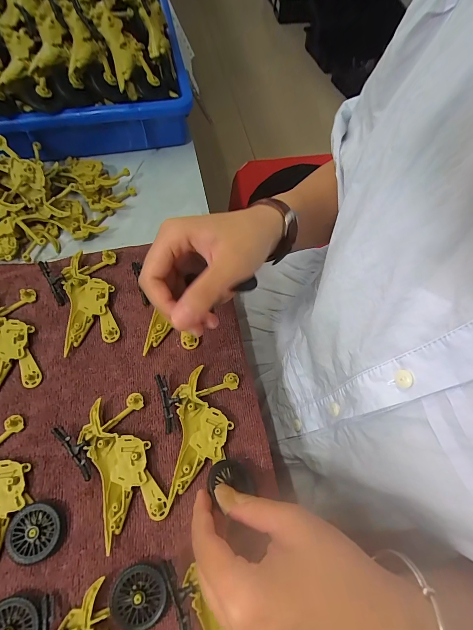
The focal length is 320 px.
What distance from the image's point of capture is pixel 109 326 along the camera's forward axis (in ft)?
0.968

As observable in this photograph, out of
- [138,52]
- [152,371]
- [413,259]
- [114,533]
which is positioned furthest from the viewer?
[138,52]

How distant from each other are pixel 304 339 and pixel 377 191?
0.458 feet

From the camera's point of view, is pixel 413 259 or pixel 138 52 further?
pixel 138 52

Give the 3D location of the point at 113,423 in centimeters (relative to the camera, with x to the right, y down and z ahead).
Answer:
(-10.2, 9.0, 26.1)

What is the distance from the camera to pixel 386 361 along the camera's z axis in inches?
7.89

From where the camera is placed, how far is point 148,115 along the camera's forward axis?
352 mm

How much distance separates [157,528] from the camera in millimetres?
237

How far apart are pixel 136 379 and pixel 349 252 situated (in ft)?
0.673

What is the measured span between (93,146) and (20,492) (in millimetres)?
364

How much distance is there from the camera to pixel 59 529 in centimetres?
23.3

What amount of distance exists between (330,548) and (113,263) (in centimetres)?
29.4

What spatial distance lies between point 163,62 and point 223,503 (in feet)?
1.392

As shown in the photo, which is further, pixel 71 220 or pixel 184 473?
pixel 71 220

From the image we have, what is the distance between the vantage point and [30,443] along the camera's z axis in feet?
0.843

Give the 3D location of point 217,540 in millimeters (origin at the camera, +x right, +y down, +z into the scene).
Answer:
(-11, 126, 177)

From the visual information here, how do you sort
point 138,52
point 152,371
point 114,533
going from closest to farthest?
point 114,533, point 152,371, point 138,52

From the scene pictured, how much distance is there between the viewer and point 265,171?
2.777 ft

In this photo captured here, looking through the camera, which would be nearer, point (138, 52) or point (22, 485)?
point (22, 485)

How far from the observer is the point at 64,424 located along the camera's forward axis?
0.264 m

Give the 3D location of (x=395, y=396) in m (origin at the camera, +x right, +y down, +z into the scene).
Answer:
(0.099, 0.050, 0.196)

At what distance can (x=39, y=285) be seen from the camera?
1.025 ft

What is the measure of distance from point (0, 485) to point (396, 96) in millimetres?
383
